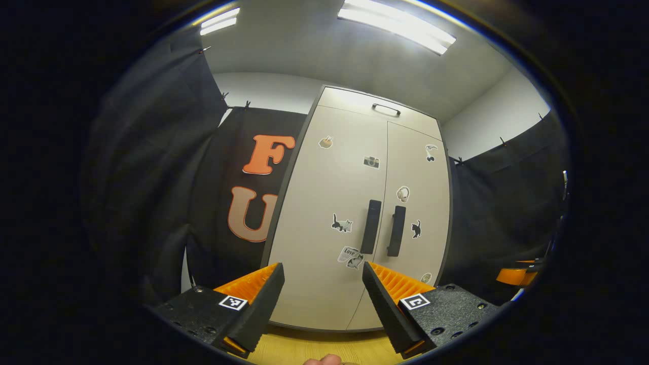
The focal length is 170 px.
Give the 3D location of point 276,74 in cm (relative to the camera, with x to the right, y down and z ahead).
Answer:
(-43.1, -114.1, 110.9)

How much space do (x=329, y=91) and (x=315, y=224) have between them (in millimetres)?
547

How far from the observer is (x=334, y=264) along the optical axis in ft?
1.132

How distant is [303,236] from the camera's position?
0.360 m

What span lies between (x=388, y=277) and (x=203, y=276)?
3.277 feet

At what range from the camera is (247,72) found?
3.517 feet

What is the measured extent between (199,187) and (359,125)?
831 millimetres

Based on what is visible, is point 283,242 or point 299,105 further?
point 299,105

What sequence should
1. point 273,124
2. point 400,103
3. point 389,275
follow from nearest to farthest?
point 389,275, point 400,103, point 273,124

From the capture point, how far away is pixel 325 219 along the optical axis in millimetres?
377

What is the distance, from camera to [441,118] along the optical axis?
1.283 metres

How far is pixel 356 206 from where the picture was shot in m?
0.392

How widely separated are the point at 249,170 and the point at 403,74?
1.515m

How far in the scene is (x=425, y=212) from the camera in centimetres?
39.9

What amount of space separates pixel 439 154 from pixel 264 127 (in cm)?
97.2

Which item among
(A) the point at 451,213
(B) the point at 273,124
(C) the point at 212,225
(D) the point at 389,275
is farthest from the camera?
(B) the point at 273,124

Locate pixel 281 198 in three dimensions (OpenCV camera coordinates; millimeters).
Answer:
(-104, 38, 384)

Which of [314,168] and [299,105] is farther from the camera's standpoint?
[299,105]

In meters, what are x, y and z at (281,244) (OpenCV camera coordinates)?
(-0.099, 0.158, 0.349)

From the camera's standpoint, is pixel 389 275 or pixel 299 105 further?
pixel 299 105

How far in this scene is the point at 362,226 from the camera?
377 mm

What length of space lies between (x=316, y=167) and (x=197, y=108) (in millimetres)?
781

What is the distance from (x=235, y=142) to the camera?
867 millimetres
